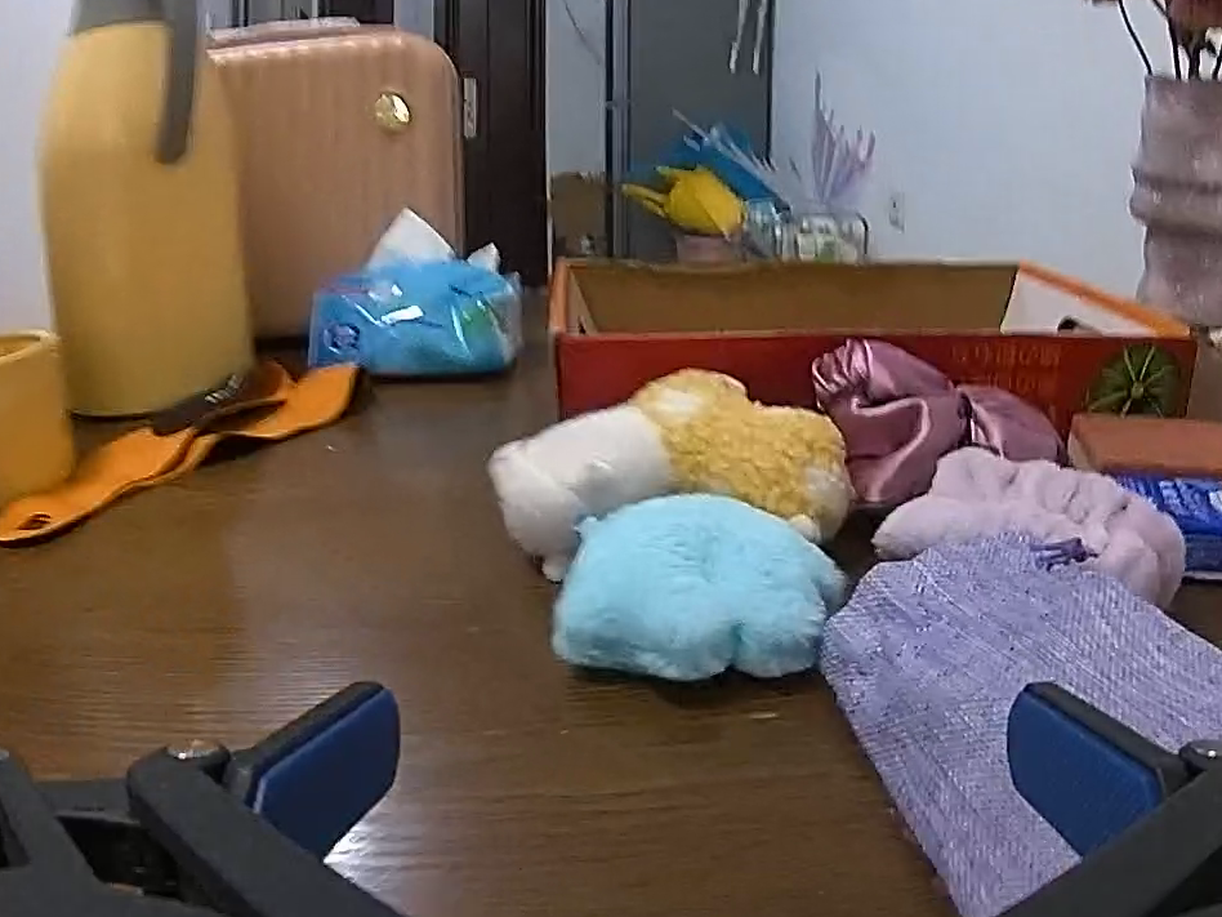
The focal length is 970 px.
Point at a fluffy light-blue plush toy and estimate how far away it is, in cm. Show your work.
Position in the image: (678, 586)
Edge pixels: (571, 568), (832, 610)
Apparent size = √((832 − 571)² + (610 − 568)²) = 264 px
Actual size ≈ 8.2 cm
Distance = focal length × actual size / apparent size = 970 × 8.2 / 264 = 30.1 cm
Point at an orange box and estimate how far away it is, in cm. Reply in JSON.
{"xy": [1079, 354], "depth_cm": 44.9}
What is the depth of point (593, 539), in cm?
31.2
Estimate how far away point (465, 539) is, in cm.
38.6
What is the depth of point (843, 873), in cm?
21.1
